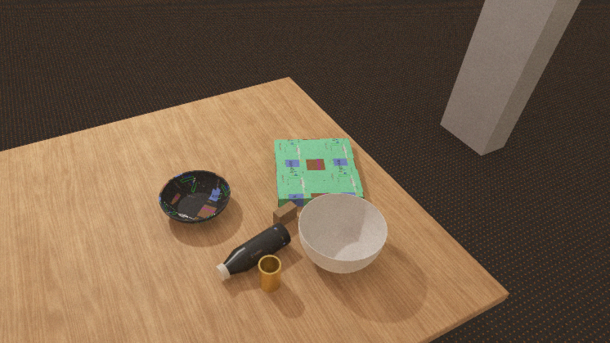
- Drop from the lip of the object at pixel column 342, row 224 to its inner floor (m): 0.083 m
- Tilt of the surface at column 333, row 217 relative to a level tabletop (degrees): 61 deg
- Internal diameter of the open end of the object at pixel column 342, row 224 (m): 0.164 m
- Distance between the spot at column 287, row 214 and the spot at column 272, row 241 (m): 0.089 m
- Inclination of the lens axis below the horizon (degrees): 42 deg
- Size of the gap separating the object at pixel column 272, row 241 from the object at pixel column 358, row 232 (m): 0.022 m
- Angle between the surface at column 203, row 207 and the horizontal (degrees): 0 deg
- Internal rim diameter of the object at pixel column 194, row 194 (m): 0.145 m
